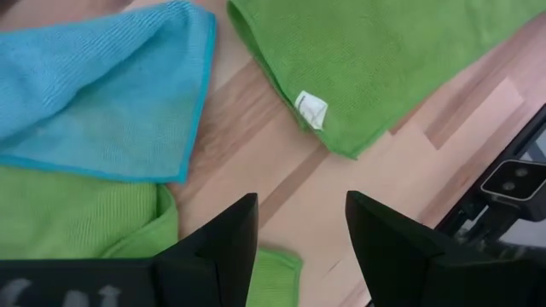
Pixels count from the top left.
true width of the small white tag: 2.5 cm
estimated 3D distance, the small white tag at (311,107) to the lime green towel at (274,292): 15.2 cm
